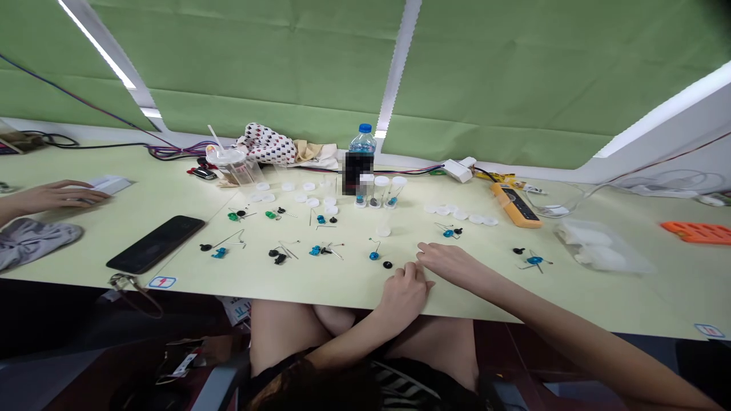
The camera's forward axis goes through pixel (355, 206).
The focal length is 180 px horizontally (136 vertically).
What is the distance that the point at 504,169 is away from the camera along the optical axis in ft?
2.30

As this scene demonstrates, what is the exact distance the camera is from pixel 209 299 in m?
0.84

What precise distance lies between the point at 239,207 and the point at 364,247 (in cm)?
35.9

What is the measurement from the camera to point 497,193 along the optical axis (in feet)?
1.94

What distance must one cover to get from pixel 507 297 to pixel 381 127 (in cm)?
59.9

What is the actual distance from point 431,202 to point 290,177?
455mm

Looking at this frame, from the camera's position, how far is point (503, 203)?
0.55m

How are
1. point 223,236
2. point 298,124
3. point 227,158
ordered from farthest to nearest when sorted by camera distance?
1. point 298,124
2. point 227,158
3. point 223,236

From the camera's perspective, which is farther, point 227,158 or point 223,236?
point 227,158

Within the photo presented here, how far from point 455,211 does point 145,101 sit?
1.09 metres

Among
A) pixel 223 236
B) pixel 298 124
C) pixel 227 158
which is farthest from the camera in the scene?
pixel 298 124

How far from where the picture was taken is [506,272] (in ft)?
1.32

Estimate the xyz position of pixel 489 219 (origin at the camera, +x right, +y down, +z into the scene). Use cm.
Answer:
(37.6, 4.8, 50.8)

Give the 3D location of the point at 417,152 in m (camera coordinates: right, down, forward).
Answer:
(0.211, -0.244, 0.616)

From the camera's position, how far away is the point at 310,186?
55.8 centimetres

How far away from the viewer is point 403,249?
16.46 inches

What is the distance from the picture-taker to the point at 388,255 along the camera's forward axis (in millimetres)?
403

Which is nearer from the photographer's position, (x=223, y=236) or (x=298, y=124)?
(x=223, y=236)

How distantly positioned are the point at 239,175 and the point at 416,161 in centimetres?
57.2

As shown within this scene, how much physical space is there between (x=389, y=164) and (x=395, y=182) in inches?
9.93

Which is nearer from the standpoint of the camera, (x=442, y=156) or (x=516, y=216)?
(x=516, y=216)

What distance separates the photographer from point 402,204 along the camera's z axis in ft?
1.76

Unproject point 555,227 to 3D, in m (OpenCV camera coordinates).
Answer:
(0.563, 0.079, 0.509)
